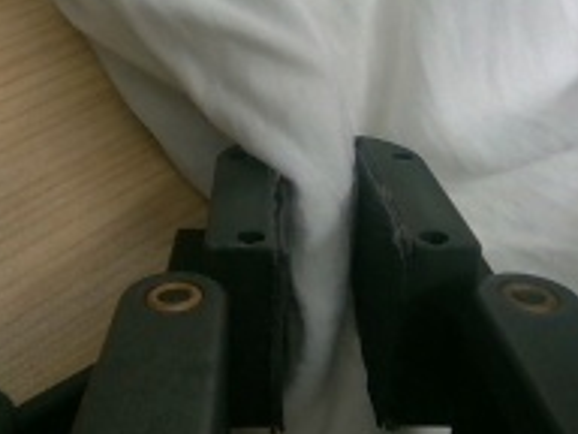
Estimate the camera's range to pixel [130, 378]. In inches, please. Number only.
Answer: 2.4
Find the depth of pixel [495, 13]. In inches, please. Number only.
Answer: 4.7
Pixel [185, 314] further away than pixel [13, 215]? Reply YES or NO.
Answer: NO
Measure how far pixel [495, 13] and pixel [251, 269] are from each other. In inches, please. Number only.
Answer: 3.0
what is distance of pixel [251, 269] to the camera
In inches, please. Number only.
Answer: 3.0
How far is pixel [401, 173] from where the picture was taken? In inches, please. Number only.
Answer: 3.5
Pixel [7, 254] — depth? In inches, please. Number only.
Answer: 4.0
